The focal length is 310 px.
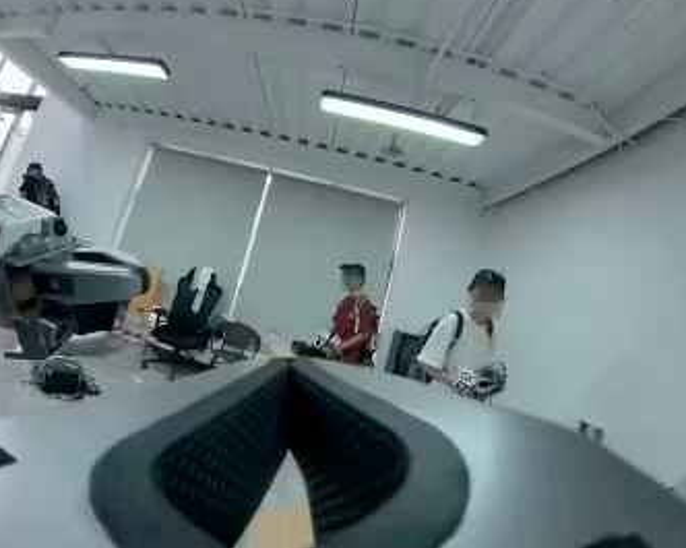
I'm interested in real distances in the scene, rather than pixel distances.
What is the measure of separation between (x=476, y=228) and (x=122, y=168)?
4603mm

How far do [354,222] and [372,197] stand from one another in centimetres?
39.3

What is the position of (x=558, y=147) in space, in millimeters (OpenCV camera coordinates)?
(1940, -1009, 2373)

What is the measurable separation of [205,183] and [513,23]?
139.51 inches

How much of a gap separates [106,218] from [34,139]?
2009mm

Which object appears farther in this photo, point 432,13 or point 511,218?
point 511,218

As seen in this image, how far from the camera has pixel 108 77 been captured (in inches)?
92.74

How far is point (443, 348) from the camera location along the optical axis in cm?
163.5

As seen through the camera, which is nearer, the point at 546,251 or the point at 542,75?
the point at 542,75

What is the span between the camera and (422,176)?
3.706 m

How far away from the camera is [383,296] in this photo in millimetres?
3804

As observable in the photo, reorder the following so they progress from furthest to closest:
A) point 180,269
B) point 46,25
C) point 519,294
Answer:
point 180,269 → point 519,294 → point 46,25

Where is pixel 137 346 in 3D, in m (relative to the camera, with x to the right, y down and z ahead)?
(-2.239, 0.897, 3.063)

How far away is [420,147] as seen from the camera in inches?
119.04

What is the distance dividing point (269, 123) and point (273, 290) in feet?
6.388

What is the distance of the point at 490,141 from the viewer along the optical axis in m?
2.594

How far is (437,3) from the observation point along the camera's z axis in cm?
126.7

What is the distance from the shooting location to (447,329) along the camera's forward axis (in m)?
1.646

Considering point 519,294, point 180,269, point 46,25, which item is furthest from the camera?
point 180,269

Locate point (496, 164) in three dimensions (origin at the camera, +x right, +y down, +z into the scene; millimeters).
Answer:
(1630, -1072, 2999)

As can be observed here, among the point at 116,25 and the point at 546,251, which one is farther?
the point at 546,251

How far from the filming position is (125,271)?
243mm

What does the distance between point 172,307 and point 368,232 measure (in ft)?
7.812
